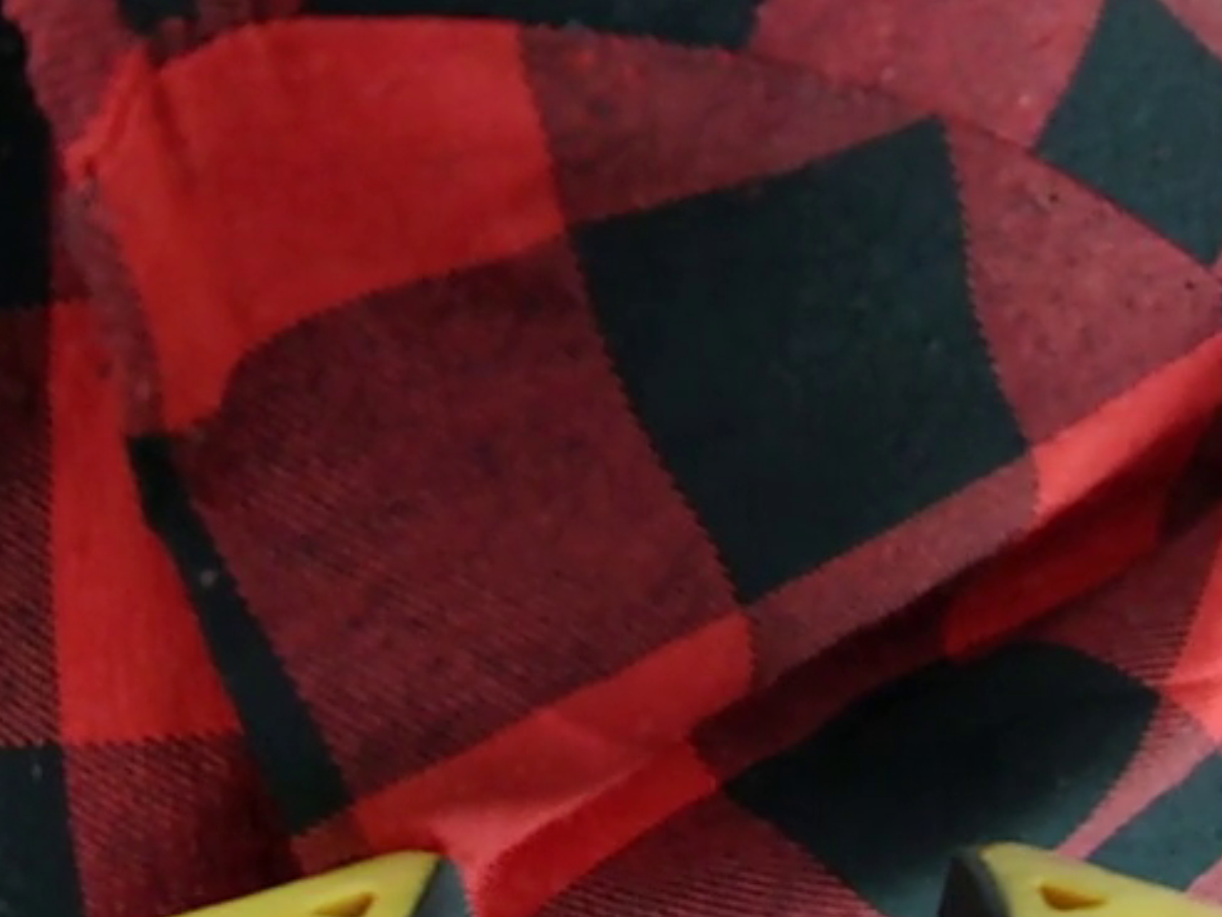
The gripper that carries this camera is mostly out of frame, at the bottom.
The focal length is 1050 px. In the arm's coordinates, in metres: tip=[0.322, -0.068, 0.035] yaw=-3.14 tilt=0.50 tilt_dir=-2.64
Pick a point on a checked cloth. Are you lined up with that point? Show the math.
Checked cloth: pixel (535, 291)
Spot straight below the gripper: (657, 794)
Gap right in the image ≈ -0.010 m
Gap up in the image ≈ 0.055 m
Image right, in the arm's axes = (cos(yaw), sin(yaw)) = (cos(-3.14), sin(-3.14)) = (-1.000, -0.002)
Image up, in the arm's axes = (-sin(yaw), cos(yaw)) = (0.002, -1.000)
Move = gap right × image right + gap up × image up = -0.010 × (-1.000, -0.002) + 0.055 × (0.002, -1.000) = (0.010, -0.055) m
Goal = tip + move = (0.322, -0.068) + (0.010, -0.055) = (0.332, -0.123) m
Length of the move = √(0.010² + (-0.055)²) = 0.056 m
Lined up (within 0.02 m)? 0.056 ≥ 0.02, so no
